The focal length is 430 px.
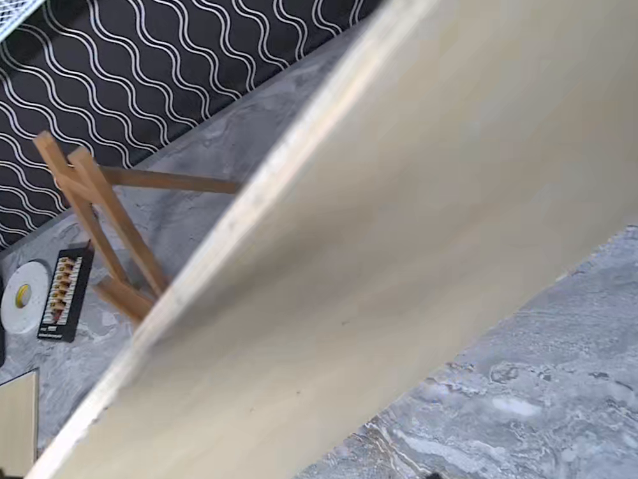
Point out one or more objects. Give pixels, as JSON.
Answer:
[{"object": "board", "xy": [452, 228]}]

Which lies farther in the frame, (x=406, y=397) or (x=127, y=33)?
(x=127, y=33)

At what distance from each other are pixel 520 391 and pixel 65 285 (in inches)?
23.88

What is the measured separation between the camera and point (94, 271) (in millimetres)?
621

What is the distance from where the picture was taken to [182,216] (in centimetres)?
60.5

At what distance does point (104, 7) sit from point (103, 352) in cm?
43.0

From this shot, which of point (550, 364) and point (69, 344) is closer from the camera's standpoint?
point (550, 364)

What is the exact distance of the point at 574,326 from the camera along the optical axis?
42.4 centimetres

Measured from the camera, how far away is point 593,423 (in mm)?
393

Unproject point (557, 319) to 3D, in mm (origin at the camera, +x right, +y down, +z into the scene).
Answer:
(196, 67, 430)

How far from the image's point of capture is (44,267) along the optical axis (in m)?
0.65

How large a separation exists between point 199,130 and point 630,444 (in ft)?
1.93

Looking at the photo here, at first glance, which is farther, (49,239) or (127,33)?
(49,239)

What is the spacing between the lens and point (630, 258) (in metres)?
0.44

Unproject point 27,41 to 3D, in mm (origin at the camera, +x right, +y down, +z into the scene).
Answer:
(-381, -243, 504)

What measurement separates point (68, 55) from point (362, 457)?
58.6cm

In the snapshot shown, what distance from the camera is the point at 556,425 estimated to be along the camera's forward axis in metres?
0.40

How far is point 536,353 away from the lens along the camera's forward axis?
423mm
